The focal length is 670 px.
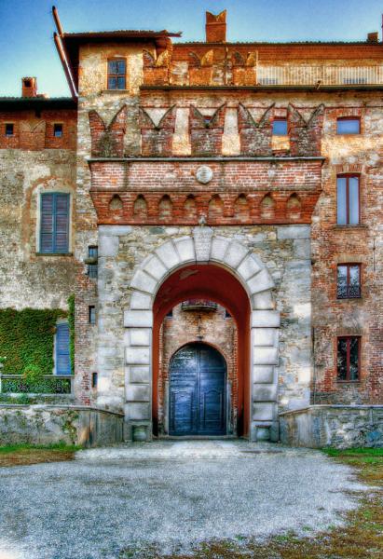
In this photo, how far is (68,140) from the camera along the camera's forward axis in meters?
27.4

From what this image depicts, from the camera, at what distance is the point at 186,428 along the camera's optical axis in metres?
28.8

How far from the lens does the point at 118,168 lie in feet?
44.0

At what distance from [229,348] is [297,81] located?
12.2 metres

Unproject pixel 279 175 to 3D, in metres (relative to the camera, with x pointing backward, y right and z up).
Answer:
(-13.46, 1.76, 2.09)

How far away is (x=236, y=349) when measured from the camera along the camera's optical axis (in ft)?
92.1

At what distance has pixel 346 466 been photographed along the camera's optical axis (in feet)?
29.3

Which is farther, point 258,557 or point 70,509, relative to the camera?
point 70,509

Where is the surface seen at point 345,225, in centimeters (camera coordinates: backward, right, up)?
(-2561, 588, 205)

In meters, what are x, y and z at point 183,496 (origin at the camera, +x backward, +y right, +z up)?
(-6.75, -0.08, -2.18)

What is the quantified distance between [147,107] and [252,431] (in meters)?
16.1

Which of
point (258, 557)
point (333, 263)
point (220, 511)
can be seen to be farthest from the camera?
point (333, 263)

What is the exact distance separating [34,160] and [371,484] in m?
22.9

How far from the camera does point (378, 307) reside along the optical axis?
2530 centimetres

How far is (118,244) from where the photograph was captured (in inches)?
530

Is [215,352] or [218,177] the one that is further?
[215,352]

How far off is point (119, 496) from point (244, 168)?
829cm

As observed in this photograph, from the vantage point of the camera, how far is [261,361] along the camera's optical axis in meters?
13.1

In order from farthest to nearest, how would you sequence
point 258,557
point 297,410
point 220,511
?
point 297,410 → point 220,511 → point 258,557

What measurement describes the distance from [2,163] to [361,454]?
70.9 feet

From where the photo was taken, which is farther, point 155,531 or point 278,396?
point 278,396

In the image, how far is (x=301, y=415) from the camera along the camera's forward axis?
11.7m

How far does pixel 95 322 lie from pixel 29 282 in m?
3.81
